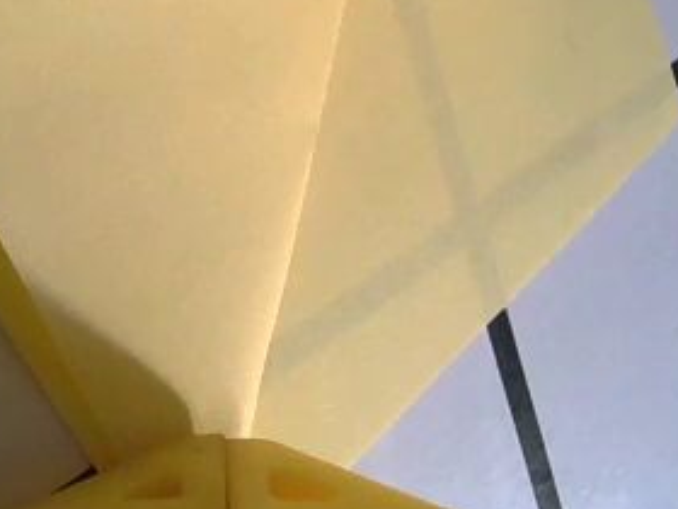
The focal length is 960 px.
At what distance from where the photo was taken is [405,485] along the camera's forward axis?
0.117 meters

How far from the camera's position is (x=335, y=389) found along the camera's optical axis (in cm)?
10.8

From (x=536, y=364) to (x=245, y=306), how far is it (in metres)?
0.048

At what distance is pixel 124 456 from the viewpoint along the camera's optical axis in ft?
0.291

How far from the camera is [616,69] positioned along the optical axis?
5.23 inches

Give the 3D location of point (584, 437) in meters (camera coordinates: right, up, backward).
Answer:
(0.033, -0.024, -0.139)

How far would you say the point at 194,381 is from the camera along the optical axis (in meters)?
0.095

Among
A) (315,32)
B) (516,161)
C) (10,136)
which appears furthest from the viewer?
(516,161)

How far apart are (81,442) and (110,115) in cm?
3.0

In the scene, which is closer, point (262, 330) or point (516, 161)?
point (262, 330)

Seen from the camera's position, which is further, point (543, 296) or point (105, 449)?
point (543, 296)

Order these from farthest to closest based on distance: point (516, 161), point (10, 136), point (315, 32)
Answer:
point (516, 161) → point (315, 32) → point (10, 136)

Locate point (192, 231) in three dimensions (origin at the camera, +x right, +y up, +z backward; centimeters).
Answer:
(-1.4, 0.2, -9.2)

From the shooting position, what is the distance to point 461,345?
12.0cm

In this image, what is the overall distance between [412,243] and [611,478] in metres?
0.054

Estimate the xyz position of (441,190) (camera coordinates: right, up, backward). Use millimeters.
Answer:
(12, 8, -114)

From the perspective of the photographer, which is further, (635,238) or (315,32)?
(635,238)

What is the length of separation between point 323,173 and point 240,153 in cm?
1.1

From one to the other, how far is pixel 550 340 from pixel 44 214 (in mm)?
74

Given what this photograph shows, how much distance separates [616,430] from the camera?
0.144 m

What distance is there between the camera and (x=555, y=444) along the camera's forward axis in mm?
135

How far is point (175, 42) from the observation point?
87 millimetres
